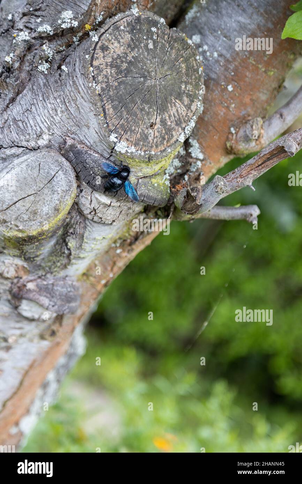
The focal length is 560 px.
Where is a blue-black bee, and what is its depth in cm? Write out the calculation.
Location: (119, 179)
Opposite edges: (102, 162), (138, 200)
Size in the image = √((138 − 102)² + (200 − 162)²) = 52 px
True size ≈ 5.0 cm
Depth = focal length × true size ÷ size in the image = 560 × 5.0 ÷ 52 = 53.8 cm
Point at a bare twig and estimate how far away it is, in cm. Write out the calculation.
Location: (232, 213)
Opposite edges: (197, 215), (259, 212)
Size in the image = √((259 − 197)² + (215 − 212)²) = 62 px
True size ≈ 7.0 cm
Depth = focal length × true size ÷ size in the image = 560 × 7.0 ÷ 62 = 63.2 cm
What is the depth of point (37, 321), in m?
0.63
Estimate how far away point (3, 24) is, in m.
0.54
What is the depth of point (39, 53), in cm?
54.3
